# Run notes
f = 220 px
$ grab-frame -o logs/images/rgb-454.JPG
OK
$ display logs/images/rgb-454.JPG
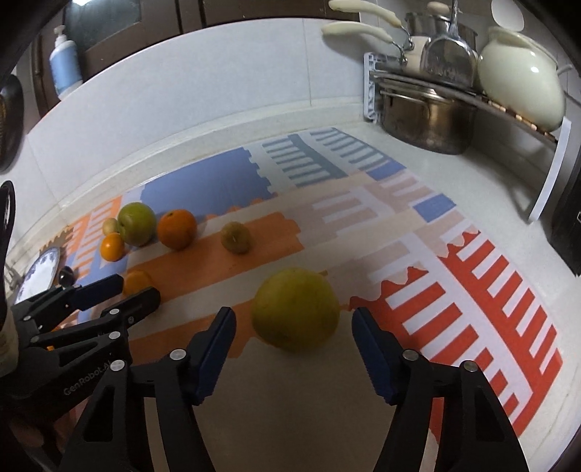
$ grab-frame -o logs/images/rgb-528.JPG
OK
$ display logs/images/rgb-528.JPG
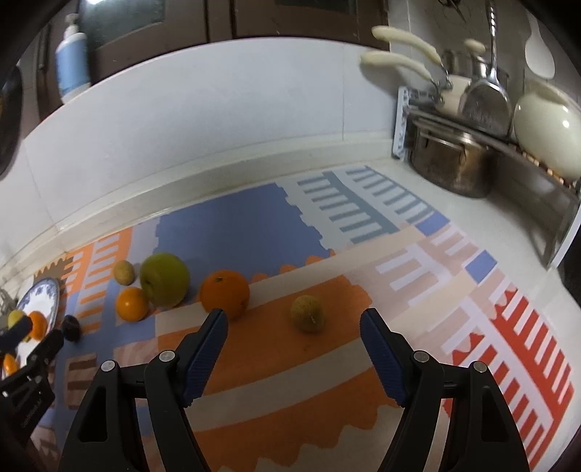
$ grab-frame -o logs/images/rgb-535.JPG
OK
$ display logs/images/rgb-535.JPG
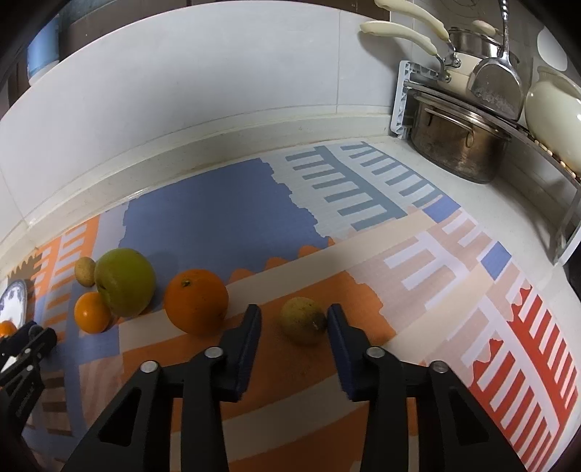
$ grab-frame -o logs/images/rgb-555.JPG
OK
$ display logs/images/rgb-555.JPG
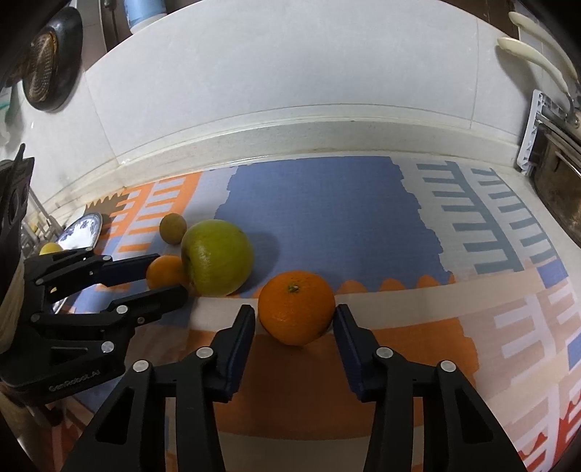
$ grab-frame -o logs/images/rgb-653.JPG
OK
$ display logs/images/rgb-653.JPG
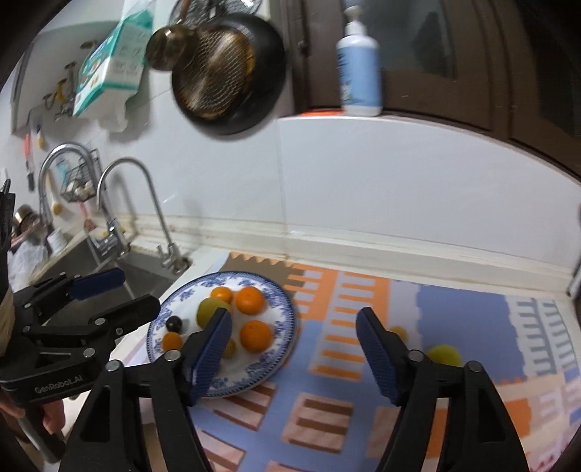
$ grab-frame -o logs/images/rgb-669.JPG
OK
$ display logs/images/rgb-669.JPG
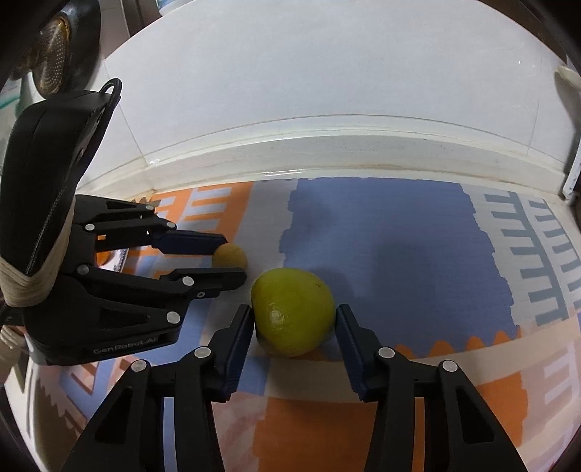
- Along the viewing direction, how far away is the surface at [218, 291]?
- 0.133 meters
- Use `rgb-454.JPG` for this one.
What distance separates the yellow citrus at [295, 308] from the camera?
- 0.105 meters
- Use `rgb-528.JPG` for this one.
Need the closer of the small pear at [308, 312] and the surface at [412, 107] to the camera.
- The small pear at [308, 312]
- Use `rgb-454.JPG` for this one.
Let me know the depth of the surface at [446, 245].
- 0.171 meters
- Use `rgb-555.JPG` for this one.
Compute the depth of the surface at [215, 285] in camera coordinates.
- 0.123 meters
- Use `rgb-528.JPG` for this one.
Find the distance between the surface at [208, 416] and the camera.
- 0.112 meters
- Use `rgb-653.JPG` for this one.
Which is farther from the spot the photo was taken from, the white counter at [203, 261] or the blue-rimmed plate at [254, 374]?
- The white counter
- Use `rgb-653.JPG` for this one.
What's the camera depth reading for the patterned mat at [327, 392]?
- 0.204 meters
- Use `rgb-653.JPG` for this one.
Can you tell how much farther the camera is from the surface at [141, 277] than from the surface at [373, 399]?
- 0.232 meters
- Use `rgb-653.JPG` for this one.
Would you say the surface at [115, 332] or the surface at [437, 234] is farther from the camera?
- The surface at [437, 234]
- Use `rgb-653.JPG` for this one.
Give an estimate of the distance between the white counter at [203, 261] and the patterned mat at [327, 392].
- 0.335 meters
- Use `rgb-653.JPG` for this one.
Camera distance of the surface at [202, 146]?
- 0.361 meters
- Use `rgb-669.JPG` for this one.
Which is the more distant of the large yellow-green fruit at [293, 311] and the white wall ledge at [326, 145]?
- The white wall ledge
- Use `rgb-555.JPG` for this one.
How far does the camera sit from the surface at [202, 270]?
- 0.119 meters
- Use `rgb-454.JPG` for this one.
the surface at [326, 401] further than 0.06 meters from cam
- Yes
